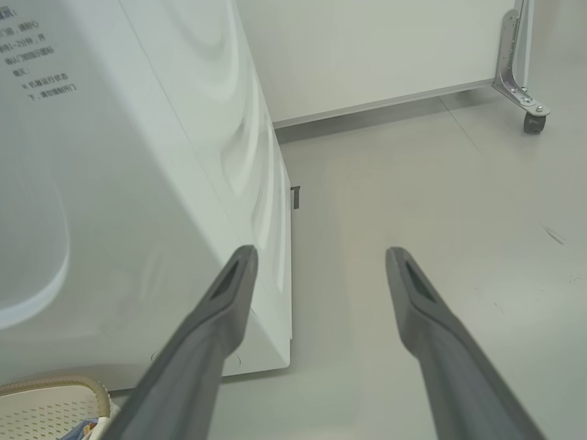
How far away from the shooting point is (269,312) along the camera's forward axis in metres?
0.401

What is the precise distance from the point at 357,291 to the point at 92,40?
46.9 cm

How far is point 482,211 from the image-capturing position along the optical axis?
0.598 meters

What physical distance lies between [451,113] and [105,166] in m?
0.883

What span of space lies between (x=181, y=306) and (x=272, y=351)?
0.460ft

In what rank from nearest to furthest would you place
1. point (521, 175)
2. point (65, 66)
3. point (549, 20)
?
point (65, 66)
point (521, 175)
point (549, 20)

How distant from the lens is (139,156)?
214 mm

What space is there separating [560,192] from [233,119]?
0.601m

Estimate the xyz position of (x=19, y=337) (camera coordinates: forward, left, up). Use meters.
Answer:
(0.356, 0.295, -0.127)

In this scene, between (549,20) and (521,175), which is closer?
(521,175)

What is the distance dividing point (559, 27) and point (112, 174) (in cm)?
155.3

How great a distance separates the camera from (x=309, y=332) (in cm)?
50.3

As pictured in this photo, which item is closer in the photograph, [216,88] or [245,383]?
[216,88]

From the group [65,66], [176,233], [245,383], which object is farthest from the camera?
[245,383]

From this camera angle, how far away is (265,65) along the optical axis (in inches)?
29.24

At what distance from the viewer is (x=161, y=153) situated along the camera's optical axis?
0.724 ft

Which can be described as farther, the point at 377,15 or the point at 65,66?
the point at 377,15

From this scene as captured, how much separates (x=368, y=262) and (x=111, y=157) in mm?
450

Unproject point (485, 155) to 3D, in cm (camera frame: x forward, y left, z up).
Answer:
(70.7, -42.0, 14.1)

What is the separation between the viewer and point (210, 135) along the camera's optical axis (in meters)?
0.310

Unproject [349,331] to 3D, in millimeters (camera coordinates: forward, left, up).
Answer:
(487, -83, -166)

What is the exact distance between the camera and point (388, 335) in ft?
1.537

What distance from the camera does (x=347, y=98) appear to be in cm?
80.6
